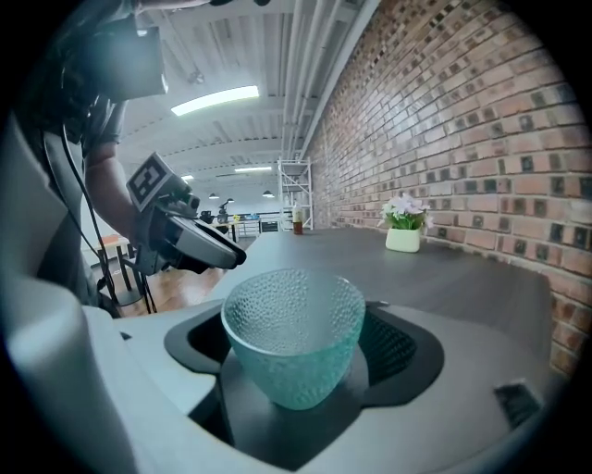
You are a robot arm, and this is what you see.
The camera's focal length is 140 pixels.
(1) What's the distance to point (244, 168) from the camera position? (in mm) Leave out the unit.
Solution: 3873
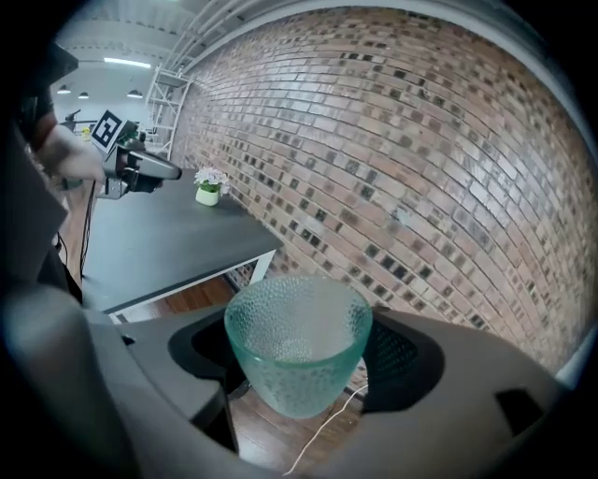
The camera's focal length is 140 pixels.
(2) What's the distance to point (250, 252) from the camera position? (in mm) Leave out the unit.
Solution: 572
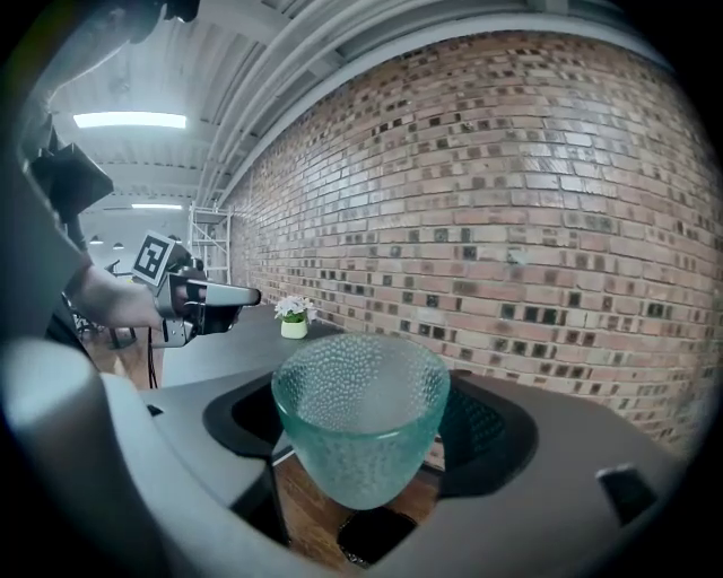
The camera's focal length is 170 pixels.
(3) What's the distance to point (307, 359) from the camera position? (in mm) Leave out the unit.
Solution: 82
